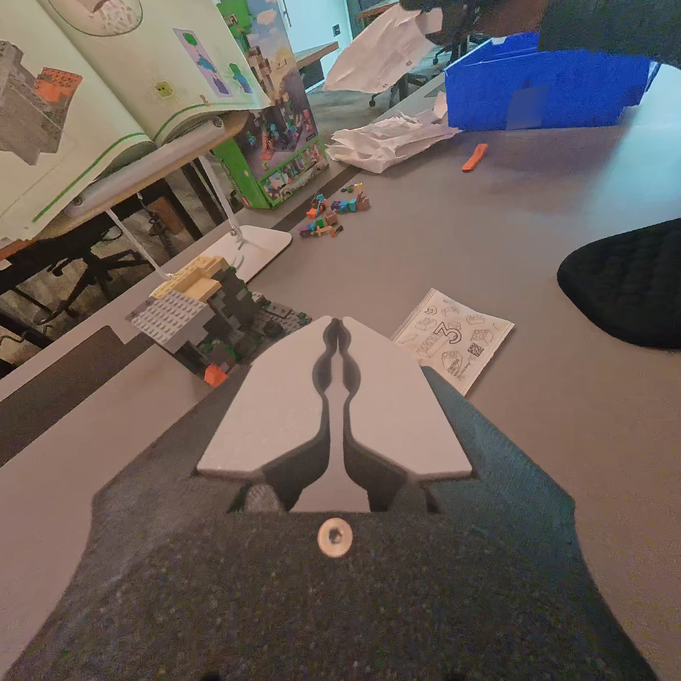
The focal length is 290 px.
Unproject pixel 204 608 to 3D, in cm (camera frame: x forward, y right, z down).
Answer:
(4.1, -1.9, 3.8)

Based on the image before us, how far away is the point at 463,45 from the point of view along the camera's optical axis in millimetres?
2961

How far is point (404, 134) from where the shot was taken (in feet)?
1.76

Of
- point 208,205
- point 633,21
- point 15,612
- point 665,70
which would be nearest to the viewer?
point 15,612

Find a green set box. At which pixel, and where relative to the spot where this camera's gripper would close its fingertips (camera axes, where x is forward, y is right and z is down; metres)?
(280, 129), offset (0.388, -0.110, -0.384)

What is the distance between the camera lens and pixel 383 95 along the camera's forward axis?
3.37 meters

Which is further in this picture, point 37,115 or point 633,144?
point 633,144

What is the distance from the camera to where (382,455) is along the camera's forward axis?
0.07 m

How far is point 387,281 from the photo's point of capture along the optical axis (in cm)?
35.2

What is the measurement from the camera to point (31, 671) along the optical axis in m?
0.04

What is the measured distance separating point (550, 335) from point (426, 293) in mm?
117

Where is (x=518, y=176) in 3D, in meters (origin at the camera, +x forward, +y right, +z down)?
(0.419, 0.260, -0.241)

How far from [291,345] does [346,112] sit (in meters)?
4.33

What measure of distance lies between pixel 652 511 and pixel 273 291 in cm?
40.0

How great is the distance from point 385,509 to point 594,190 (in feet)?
1.46

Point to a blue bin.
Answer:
[545, 88]

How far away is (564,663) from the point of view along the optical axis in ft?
0.12

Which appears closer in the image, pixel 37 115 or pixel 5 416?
pixel 37 115

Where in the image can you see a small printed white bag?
[457,339]

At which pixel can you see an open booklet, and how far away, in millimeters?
[92, 92], 283 millimeters

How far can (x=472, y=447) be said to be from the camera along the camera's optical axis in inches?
2.73

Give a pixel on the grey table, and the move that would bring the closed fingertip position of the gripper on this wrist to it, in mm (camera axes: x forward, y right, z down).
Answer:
(424,236), offset (244, 115, -133)
